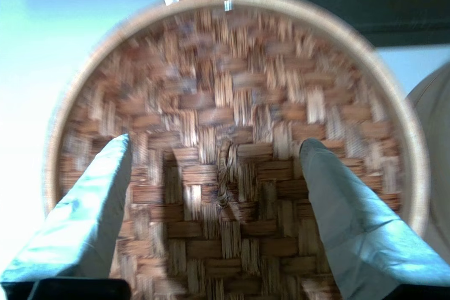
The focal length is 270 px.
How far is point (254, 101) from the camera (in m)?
0.210
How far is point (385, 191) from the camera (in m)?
0.192
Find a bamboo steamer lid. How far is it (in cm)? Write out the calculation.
Location: (223, 84)
Edges: (48, 147), (424, 147)
Span in the image = 424 − 48 = 376 px
Physical span ≈ 28.3 cm
Distance = focal length × physical span / span in the image = 270 × 28.3 / 376 = 20.3 cm
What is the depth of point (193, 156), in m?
0.214
